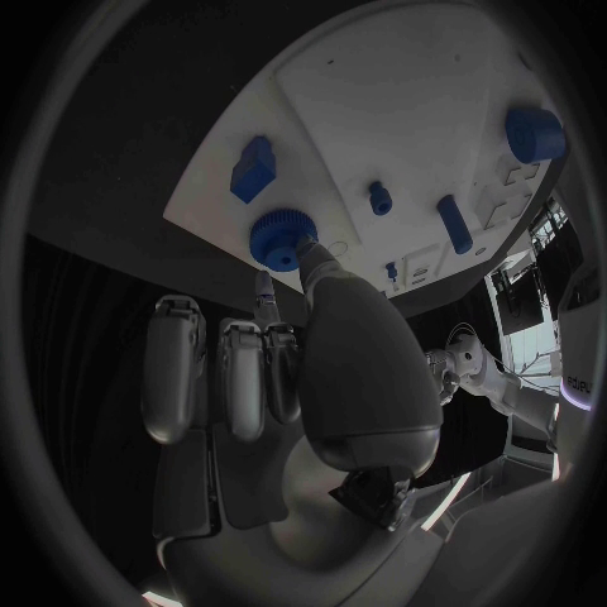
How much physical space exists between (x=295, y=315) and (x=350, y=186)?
11.77 inches

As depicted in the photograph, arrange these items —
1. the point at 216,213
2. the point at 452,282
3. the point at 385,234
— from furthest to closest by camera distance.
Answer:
the point at 452,282, the point at 385,234, the point at 216,213

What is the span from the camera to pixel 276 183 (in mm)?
103

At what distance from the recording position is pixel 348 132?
0.065 meters

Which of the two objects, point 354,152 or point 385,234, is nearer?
point 354,152

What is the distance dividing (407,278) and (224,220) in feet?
0.887

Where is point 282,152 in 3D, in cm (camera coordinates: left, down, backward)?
(1.0, -7.0, -8.4)

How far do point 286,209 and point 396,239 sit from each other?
0.354ft

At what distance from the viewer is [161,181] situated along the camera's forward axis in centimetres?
8.4

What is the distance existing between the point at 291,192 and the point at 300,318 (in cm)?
30.1

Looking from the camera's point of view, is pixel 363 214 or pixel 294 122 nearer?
pixel 294 122

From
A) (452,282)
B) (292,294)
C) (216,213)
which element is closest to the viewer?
(216,213)

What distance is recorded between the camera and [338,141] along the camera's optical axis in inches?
2.74

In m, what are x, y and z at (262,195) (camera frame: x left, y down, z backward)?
(0.026, -0.060, -0.109)

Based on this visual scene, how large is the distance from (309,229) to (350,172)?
2.00 inches

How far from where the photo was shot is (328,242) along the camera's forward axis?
0.163 meters

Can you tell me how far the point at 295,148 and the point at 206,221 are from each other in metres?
0.083

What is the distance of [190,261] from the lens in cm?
16.4

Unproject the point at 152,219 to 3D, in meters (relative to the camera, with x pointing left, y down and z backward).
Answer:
(0.125, -0.057, -0.106)

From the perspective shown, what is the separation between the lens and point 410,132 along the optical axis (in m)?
0.061

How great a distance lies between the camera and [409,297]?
0.382 meters

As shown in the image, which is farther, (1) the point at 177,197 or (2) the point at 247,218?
(2) the point at 247,218

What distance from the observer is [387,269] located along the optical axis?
0.222 metres
